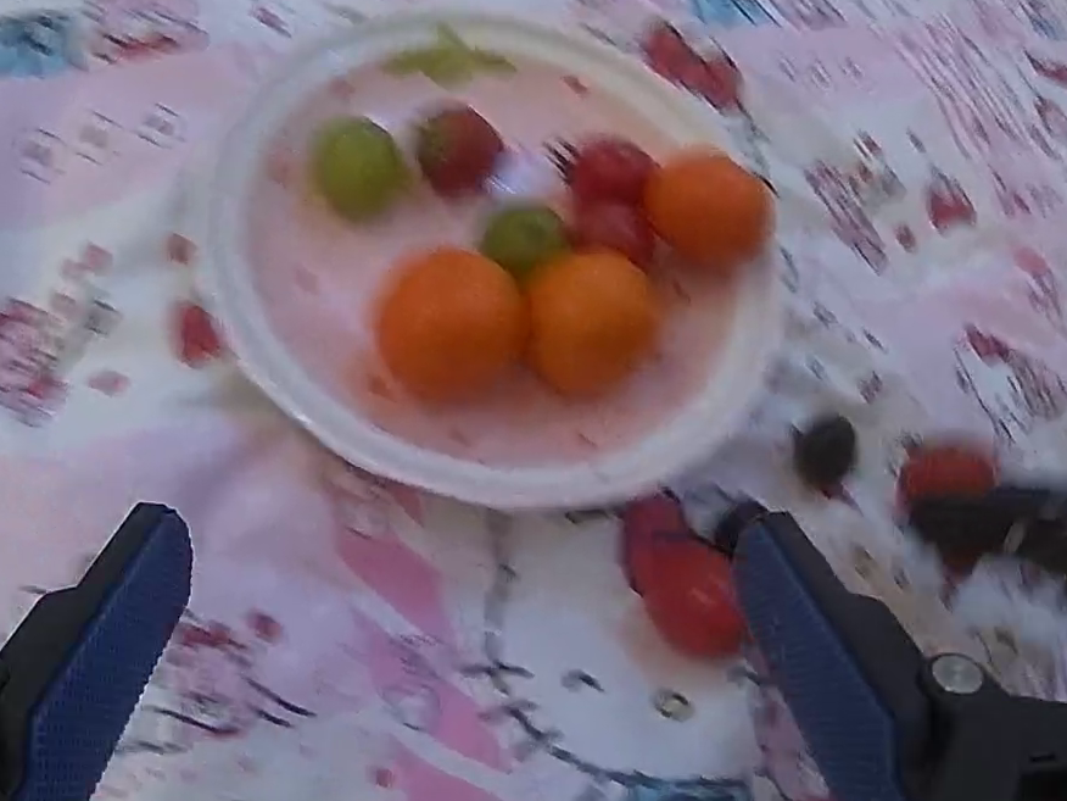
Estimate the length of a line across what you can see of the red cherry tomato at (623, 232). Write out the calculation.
Real size ≈ 2.9 cm
Opposite edges: (571, 216), (655, 242)
Size in pixels = √((655 − 571)² + (242 − 216)²) = 88 px
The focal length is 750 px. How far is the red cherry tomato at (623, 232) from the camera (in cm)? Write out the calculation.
Depth = focal length × real size ÷ size in pixels = 750 × 2.9 ÷ 88 = 24.7 cm
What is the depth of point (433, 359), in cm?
20.4
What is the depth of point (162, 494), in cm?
18.1
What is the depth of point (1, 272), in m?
0.21
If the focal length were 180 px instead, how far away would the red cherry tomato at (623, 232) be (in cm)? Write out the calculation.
Depth = focal length × real size ÷ size in pixels = 180 × 2.9 ÷ 88 = 5.9 cm
